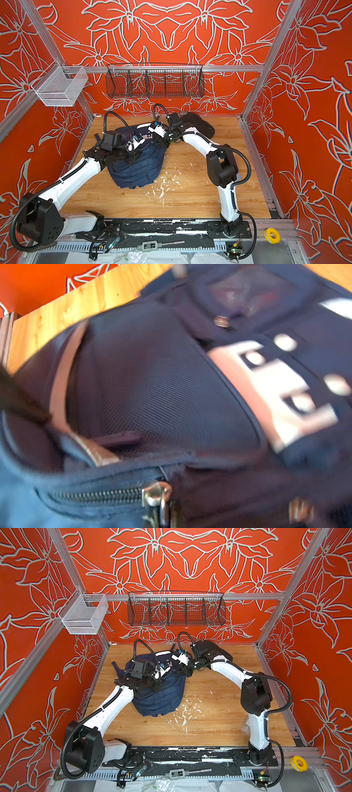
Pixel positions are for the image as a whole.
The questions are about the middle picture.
Prompt: For the surface at (145, 277) and the surface at (118, 506), how much farther from the camera is the first?
(A) 699 millimeters
(B) 344 millimeters
Response: B

Prompt: Is the surface at (169, 277) nearer the camera than the metal slider seen at (155, 494) is?
(A) Yes
(B) No
Response: B

Prompt: Please tell me the depth of the teeth seen at (99, 496) as seen from the camera.
(A) 21 millimeters
(B) 79 millimeters
(C) 40 millimeters
(D) 11 millimeters
Response: B

Prompt: Compute the depth of the surface at (6, 414) in camera coordinates.
(A) 52 millimeters
(B) 171 millimeters
(C) 29 millimeters
(D) 94 millimeters
Response: D

Prompt: Which is nearer to the camera, would you say: the surface at (182, 502) or the surface at (233, 315)?
(A) the surface at (182, 502)
(B) the surface at (233, 315)
Response: A

Prompt: What's the depth of the surface at (90, 496) in this frame?
(A) 50 millimeters
(B) 78 millimeters
Response: B

